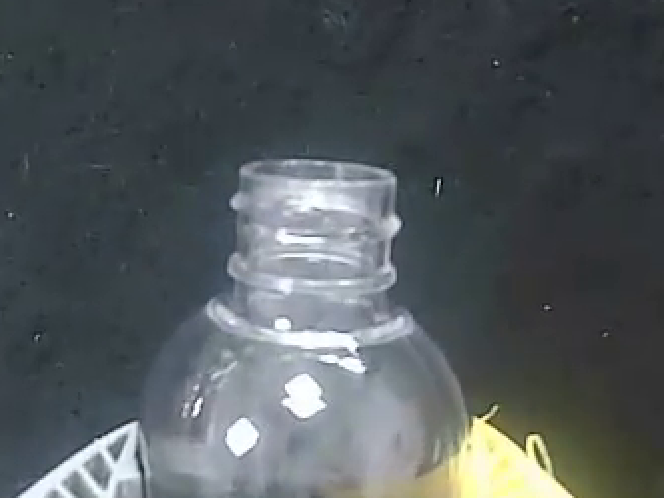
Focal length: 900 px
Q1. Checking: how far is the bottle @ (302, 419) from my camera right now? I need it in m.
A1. 0.107

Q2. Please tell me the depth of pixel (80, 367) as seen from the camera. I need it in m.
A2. 0.204

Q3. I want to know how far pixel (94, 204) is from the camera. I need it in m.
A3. 0.204

